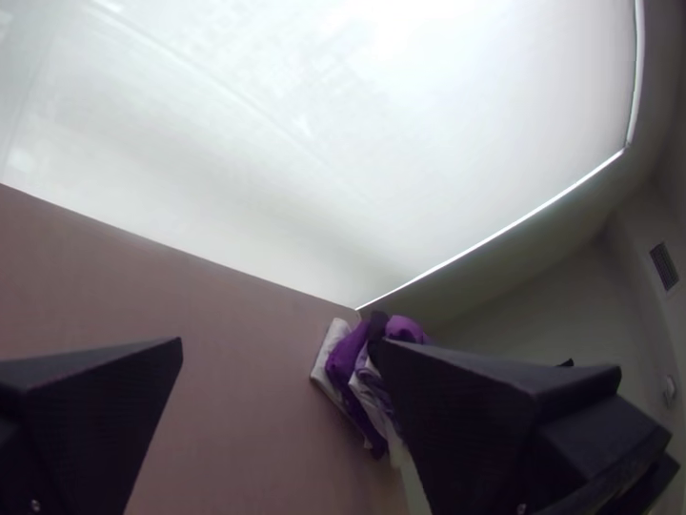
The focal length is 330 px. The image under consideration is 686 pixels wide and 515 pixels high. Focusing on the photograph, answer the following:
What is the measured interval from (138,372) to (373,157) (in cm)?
64.6

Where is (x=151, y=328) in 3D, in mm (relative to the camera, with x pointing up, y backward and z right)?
(-98, -386, -258)

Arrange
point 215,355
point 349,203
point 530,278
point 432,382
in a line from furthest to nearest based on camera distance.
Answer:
point 530,278
point 349,203
point 215,355
point 432,382

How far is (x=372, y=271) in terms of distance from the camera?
106.8cm

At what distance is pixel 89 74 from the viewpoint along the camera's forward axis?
11.80 inches

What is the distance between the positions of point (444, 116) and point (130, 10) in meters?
0.59

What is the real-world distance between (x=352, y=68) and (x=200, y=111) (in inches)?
9.89

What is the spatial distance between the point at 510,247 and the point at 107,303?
1.39 m

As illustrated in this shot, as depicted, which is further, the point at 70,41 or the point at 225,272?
the point at 225,272

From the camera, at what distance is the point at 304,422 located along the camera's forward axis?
1.824 ft

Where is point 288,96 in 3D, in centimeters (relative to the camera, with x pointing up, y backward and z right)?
(25.9, -48.0, -7.8)

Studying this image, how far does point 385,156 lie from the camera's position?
663 millimetres

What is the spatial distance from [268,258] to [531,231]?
1049mm

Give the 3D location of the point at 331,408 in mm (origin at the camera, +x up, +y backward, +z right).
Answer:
(-319, -648, -15)

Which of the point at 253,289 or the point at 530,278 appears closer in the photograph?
the point at 253,289

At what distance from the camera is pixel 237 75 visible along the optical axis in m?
0.41

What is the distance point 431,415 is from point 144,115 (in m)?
0.52

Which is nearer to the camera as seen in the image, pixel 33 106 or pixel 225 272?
pixel 33 106

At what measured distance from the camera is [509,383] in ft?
0.18

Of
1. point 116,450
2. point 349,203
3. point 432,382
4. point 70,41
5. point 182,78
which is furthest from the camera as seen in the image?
point 349,203

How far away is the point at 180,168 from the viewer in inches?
20.12

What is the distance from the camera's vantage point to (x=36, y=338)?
235 mm

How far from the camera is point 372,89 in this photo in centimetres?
51.9
